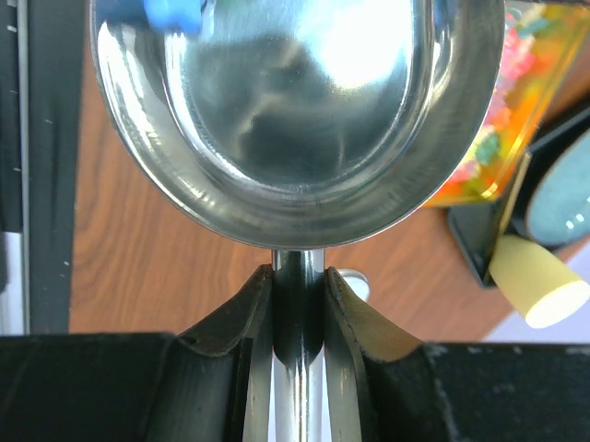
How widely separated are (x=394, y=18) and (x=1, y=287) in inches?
14.95

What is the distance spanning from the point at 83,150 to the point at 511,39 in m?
0.346

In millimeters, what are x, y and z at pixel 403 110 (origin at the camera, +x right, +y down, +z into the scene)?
(34, -39, 121)

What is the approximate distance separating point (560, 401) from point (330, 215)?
0.295 feet

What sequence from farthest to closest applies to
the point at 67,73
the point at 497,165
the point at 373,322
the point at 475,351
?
the point at 497,165, the point at 67,73, the point at 373,322, the point at 475,351

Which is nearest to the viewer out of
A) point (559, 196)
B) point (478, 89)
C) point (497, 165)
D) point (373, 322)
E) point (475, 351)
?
point (475, 351)

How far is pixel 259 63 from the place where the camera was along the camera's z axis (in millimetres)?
114

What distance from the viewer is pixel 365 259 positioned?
44.3cm

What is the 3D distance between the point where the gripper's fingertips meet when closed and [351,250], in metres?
0.282

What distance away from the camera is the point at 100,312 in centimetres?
38.2

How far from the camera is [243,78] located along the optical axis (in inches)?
4.53

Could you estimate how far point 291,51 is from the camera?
0.373 feet

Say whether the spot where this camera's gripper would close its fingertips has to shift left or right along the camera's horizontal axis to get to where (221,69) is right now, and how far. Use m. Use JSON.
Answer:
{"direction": "left", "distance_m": 0.024}

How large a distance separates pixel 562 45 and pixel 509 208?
19.8 cm

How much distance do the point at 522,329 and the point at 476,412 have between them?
759mm

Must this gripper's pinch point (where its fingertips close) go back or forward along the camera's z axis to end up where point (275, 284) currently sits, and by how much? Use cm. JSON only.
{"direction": "back", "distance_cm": 2.7}

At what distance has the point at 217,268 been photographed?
38.6cm

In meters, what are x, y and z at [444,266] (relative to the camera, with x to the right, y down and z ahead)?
(0.198, 0.055, 0.503)

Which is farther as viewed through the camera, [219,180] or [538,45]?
[538,45]

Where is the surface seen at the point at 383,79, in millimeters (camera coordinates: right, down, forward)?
(27, -48, 118)

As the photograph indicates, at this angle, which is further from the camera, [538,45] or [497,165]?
[497,165]

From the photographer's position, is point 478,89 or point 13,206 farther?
point 13,206

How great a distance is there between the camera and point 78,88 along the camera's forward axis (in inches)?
9.70

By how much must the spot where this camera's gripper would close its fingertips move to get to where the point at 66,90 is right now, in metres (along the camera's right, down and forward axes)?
(-0.162, -0.113, 0.099)

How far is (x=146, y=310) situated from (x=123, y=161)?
0.189 m

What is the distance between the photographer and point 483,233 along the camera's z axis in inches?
18.60

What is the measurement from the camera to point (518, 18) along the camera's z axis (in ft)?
0.914
